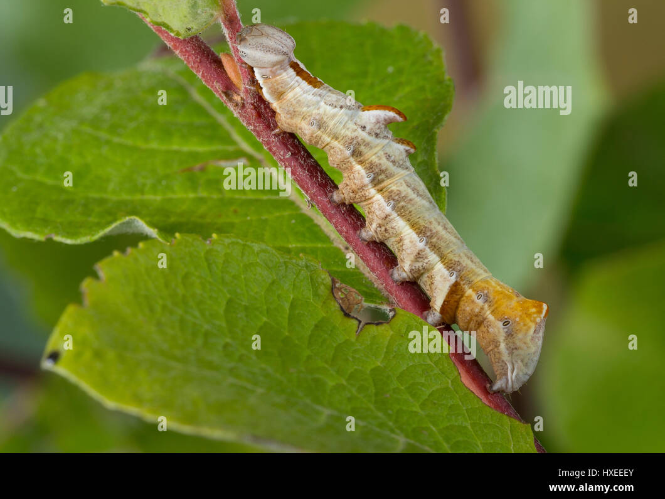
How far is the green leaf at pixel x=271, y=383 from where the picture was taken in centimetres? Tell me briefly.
Approximately 8.8 cm.
